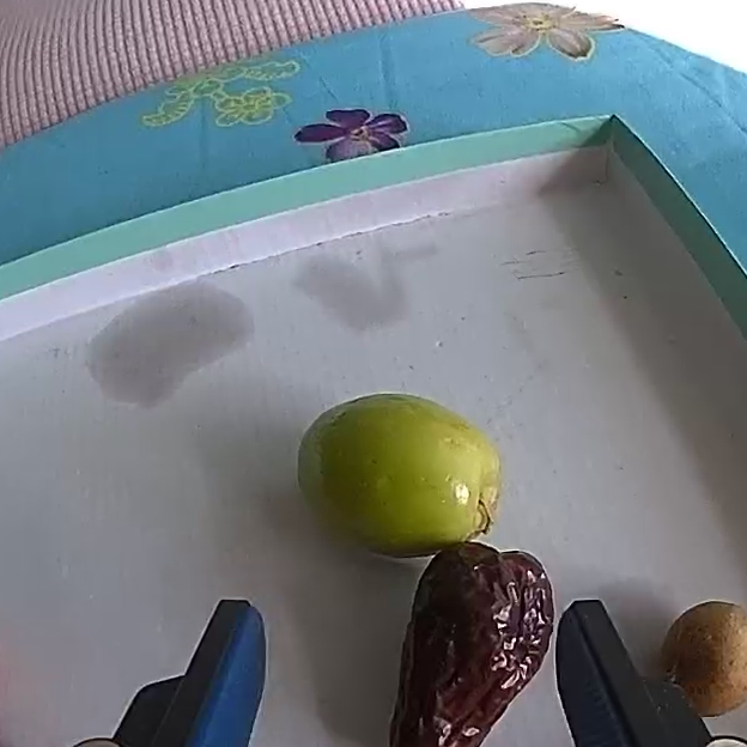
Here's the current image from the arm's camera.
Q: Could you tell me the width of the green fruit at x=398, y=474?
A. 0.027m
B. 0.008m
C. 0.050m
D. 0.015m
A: C
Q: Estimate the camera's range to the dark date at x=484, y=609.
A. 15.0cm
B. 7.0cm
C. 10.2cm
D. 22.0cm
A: A
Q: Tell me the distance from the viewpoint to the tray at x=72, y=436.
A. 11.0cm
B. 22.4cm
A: B
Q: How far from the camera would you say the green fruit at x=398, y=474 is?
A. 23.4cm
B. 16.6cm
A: B
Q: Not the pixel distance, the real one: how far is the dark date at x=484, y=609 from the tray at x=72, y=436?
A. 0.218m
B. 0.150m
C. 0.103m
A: B
